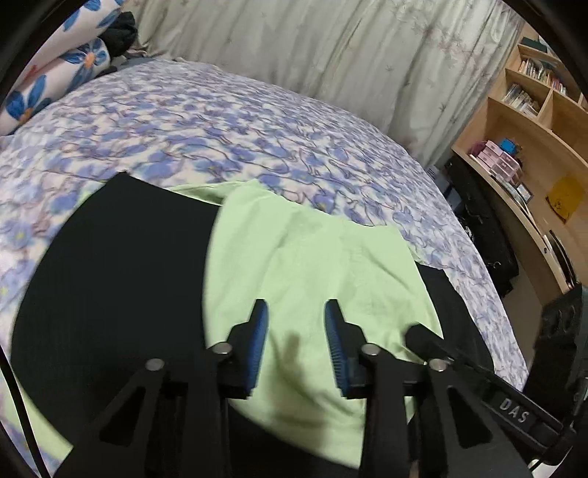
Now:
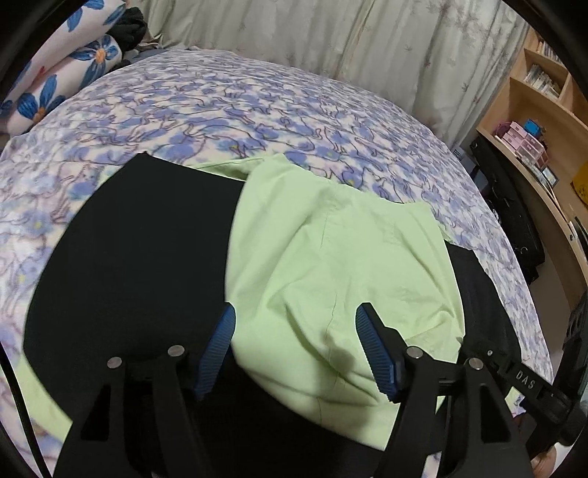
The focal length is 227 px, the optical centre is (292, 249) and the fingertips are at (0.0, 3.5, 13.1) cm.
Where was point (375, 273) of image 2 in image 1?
[346, 292]
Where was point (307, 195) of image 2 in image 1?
[280, 220]
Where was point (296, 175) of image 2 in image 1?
[270, 200]
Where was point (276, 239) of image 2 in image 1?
[249, 265]
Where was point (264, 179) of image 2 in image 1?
[239, 204]
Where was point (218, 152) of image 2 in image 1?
[195, 173]
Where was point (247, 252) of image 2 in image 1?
[225, 274]
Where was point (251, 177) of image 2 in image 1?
[226, 202]
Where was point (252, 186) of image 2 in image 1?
[227, 211]
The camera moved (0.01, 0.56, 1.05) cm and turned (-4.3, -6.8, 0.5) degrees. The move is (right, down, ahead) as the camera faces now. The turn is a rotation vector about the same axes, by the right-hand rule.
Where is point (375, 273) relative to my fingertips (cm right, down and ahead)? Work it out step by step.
Same point in image 1: (346, 292)
Lens distortion: small
Corrected for the turn = (346, 292) rotated by (4.3, 6.8, -0.5) degrees = (375, 275)
Parallax in y = 275 - 273 = 2 px, too small to triangulate
Depth by eye ~ 20.7 cm
Right of the camera ~ 8.0 cm
Down from the camera ~ 2.3 cm
Offset = (right, down, depth) - fingertips = (8.0, 2.3, 20.7) - (0.0, 3.5, 13.1) = (8.0, -1.2, 7.6) cm
Between the fingers? no
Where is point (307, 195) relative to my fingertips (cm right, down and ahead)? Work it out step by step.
Same point in image 1: (280, 220)
Lens distortion: small
Corrected for the turn = (280, 220) rotated by (4.3, 6.8, -0.5) degrees = (307, 202)
Parallax in y = 202 - 195 = 7 px, too small to triangulate
Depth by eye ~ 21.0 cm
Right of the camera = (x - centre x) * depth / focal length = (307 - 292) * 21.0 / 227 = 1.4 cm
Down from the camera = (y - centre y) * depth / focal length = (195 - 249) * 21.0 / 227 = -5.0 cm
Offset = (right, down, depth) - fingertips = (1.4, -5.0, 21.0) - (0.0, 3.5, 13.1) = (1.4, -8.5, 7.9) cm
Between the fingers? no
